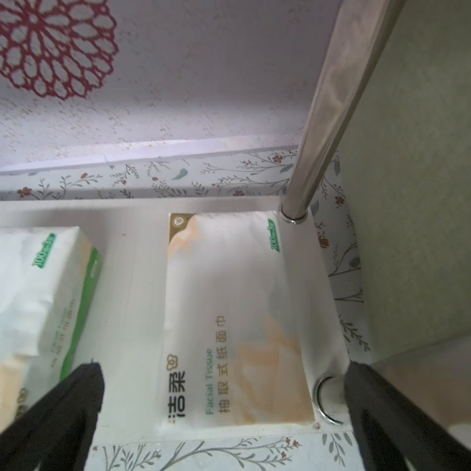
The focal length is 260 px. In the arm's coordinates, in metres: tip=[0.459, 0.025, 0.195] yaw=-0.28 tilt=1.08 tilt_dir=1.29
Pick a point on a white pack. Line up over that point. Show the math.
White pack: pixel (232, 373)
Spot straight below the gripper: (224, 398)
Offset right in the image: about 0.004 m
Offset up in the image: about 0.012 m
Image right, in the arm's axes = (cos(yaw), sin(yaw)) = (cos(-0.28), sin(-0.28)) = (0.961, -0.276)
Image up, in the arm's axes = (-sin(yaw), cos(yaw)) = (0.276, 0.961)
Move = offset right * image right + offset up * image up = 0.004 * (0.961, -0.276) + 0.012 * (0.276, 0.961) = (0.007, 0.010) m
Target = tip + move = (0.459, 0.025) + (0.007, 0.010) = (0.466, 0.035) m
Distance to move = sqrt(0.007^2 + 0.010^2) = 0.012 m
Already lined up (within 0.02 m)? 0.012 < 0.02, so yes
